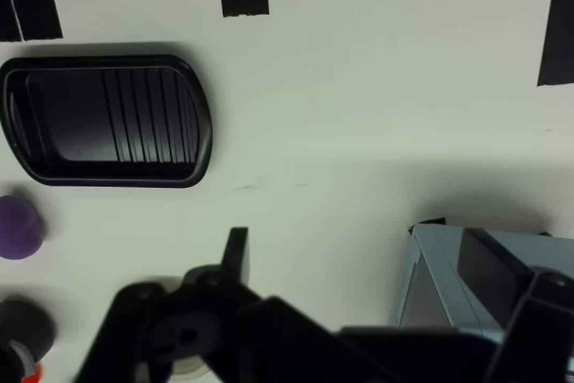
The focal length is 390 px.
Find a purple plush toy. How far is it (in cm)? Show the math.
Location: (12, 229)
Edges: (11, 196), (11, 259)
Size in pixels = 259 − 196 = 63 px
Actual size ≈ 8.4 cm
Distance = focal length × actual size / size in pixels = 390 × 8.4 / 63 = 52.0 cm
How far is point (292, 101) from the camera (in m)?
0.44
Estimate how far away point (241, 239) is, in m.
0.14
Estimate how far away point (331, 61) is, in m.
0.42
